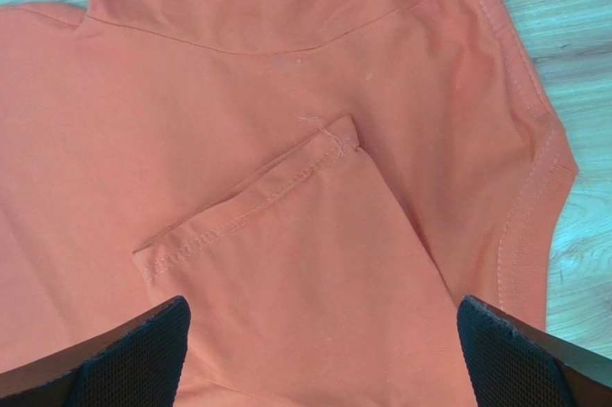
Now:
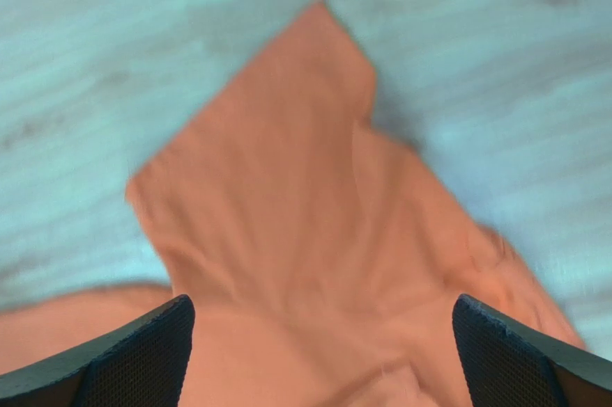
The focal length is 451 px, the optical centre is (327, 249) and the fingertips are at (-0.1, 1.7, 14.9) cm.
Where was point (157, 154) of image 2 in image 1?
out of view
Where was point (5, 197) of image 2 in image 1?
out of view
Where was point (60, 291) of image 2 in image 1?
out of view
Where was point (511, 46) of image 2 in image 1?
out of view
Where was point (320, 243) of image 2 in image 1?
out of view
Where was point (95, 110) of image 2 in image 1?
out of view
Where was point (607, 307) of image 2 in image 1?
[583, 67]
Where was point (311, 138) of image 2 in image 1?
out of view
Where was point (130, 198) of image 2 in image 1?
out of view
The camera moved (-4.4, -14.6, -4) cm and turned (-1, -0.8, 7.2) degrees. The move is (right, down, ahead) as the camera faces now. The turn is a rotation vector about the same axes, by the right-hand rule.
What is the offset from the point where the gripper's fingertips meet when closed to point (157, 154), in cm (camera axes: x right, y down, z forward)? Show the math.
In image 1: out of view, so can't triangulate
Depth ≈ 26.2 cm
Right of the camera = (x − centre x) × depth ÷ focal length = (157 − 327) × 26.2 ÷ 451 = -9.9 cm
Down from the camera = (y − centre y) × depth ÷ focal length = (154 − 249) × 26.2 ÷ 451 = -5.5 cm
From the fingertips = (right, down, depth) − fingertips = (-9.9, -5.5, 26.2) − (-0.1, 1.7, 14.9) = (-9.8, -7.2, 11.3) cm
Between the fingers? no
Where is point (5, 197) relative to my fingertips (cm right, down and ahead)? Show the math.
In image 1: out of view, so can't triangulate
Depth ≈ 27.8 cm
Right of the camera ≈ -20.1 cm
Down from the camera ≈ -3.3 cm
From the fingertips = (right, down, depth) − fingertips = (-20.1, -3.3, 27.8) − (-0.1, 1.7, 14.9) = (-20.0, -5.0, 12.9) cm
Between the fingers? no
